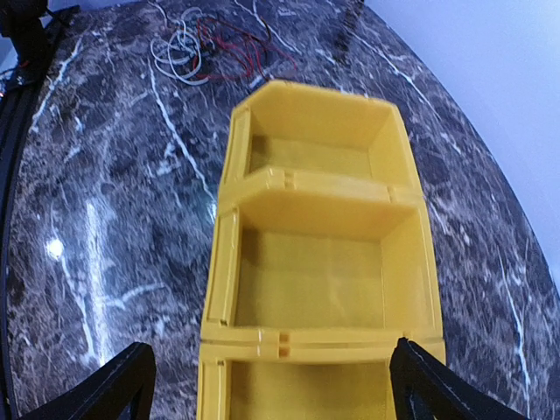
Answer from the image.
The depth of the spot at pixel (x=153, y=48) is 16 inches.
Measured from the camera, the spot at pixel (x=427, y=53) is 21 inches away.
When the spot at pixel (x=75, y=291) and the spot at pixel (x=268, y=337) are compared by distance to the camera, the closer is the spot at pixel (x=268, y=337).
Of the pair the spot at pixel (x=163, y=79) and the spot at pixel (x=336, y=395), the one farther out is the spot at pixel (x=163, y=79).
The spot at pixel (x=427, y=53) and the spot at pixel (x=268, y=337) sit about 25 inches from each other.
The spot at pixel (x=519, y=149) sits 15 inches from the camera.
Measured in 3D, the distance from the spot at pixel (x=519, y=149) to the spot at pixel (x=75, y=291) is 26 inches.
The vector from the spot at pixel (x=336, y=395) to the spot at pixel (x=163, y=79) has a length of 17 inches.
